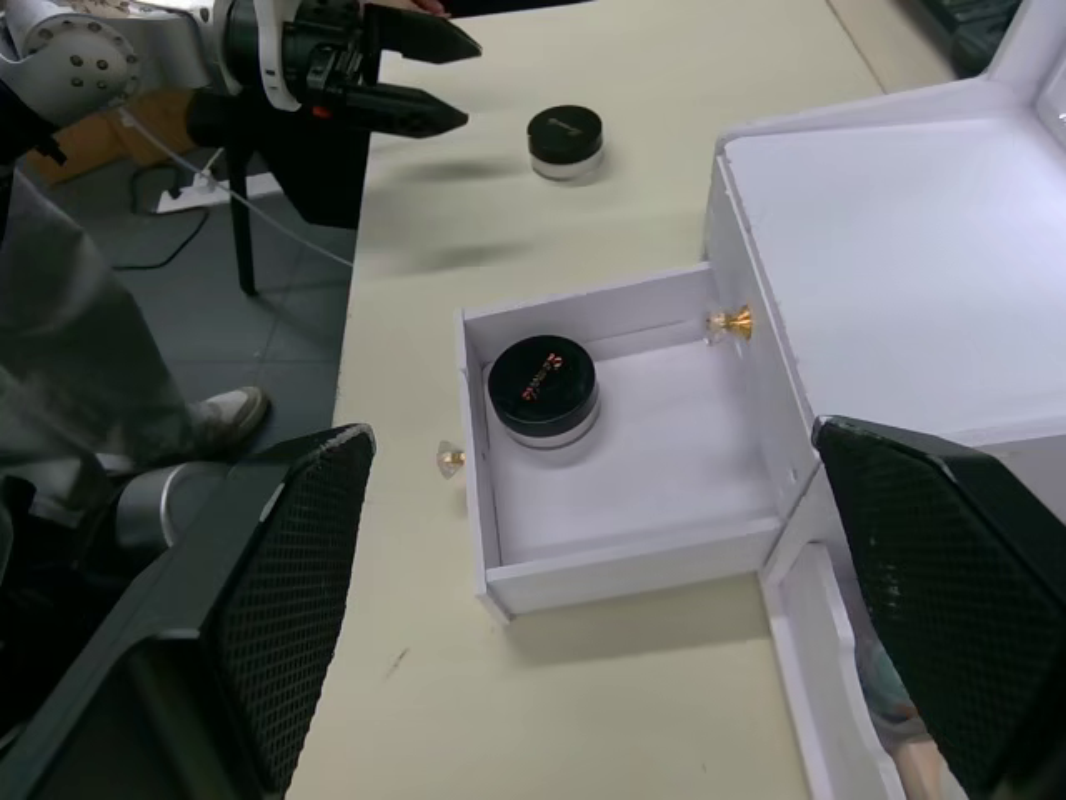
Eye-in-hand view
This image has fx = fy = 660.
The vector from the black compact at pixel (542, 382) to the gold knob at pixel (450, 454) has a length of 55 mm.
The distance from the camera to the gold knob at pixel (450, 454) comes out to 311 mm.
In camera coordinates, the black compact at pixel (542, 382) has a depth of 314 mm.
The span of the black compact at pixel (542, 382) from edge to edge is 50 mm.
